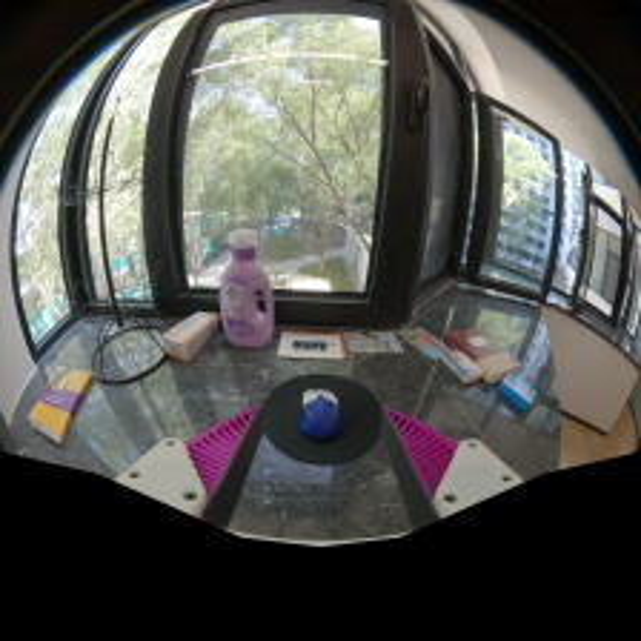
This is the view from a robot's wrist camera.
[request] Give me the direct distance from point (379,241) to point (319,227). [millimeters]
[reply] Roughly 166mm.
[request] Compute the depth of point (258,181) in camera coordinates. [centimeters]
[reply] Around 56.6cm.
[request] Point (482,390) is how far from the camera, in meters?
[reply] Roughly 0.479m.
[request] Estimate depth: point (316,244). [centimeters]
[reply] Roughly 65.9cm from the viewpoint.
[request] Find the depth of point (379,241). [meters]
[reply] Around 0.585m.
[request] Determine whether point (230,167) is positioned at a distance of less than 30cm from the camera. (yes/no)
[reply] no
